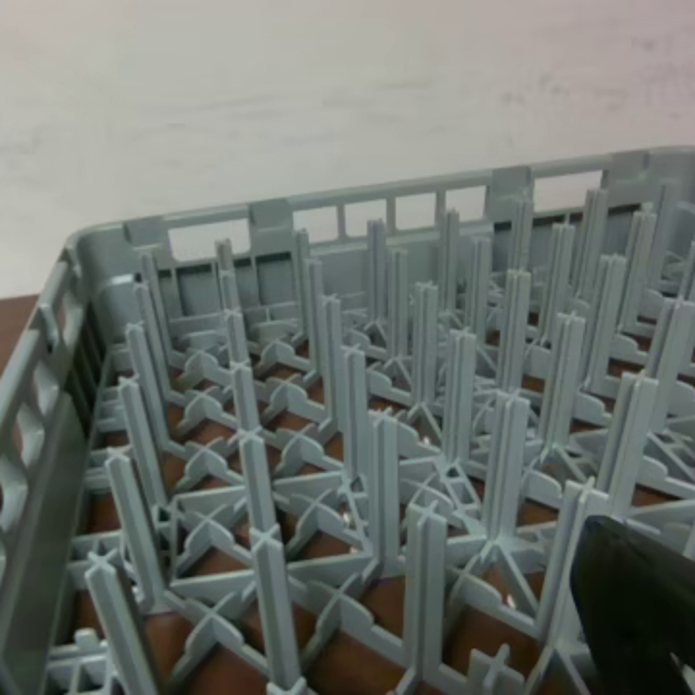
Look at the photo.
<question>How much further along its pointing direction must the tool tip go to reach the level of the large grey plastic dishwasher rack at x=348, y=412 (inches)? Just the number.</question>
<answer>8.1</answer>
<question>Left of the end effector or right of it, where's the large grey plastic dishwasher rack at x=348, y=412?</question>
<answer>right</answer>
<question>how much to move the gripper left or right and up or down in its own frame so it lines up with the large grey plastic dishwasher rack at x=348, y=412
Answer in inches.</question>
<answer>1.8 right; 3.6 down</answer>
